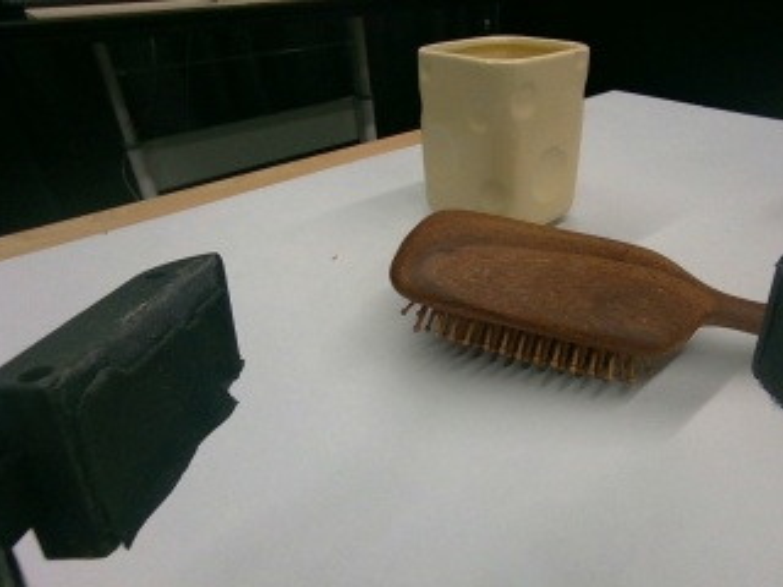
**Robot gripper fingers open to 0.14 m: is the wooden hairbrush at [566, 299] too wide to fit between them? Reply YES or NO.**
NO

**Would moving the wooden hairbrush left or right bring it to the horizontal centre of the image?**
left

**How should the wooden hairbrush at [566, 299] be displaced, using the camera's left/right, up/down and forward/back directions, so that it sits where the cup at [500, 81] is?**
0.021 m to the left, 0.114 m up, 0.066 m forward

